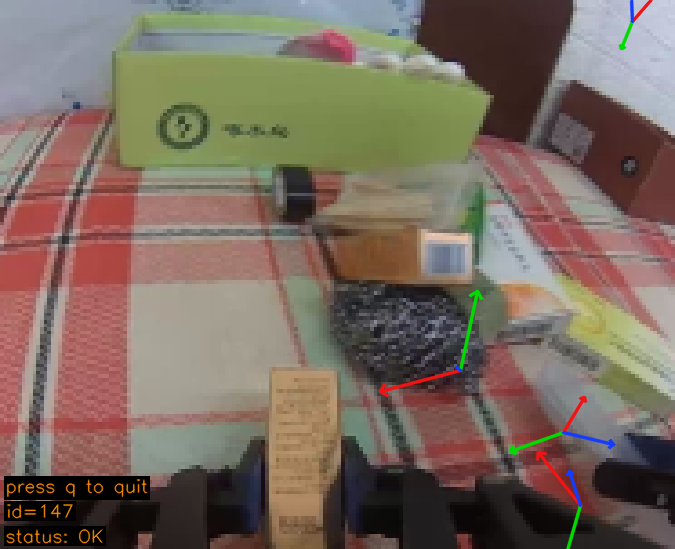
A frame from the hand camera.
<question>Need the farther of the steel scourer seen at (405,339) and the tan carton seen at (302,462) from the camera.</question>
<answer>the steel scourer</answer>
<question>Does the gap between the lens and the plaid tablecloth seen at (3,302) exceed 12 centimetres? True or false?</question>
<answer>true</answer>
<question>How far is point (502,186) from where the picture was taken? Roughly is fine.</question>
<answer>42 centimetres</answer>
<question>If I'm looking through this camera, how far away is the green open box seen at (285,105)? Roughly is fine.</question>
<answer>30 centimetres</answer>
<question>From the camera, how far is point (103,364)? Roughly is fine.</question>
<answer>18 centimetres</answer>
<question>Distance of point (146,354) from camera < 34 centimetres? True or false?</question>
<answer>true</answer>
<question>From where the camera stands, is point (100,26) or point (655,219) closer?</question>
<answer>point (100,26)</answer>
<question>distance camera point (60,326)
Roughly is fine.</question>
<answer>19 centimetres</answer>
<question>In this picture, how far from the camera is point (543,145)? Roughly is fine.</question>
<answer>61 centimetres</answer>
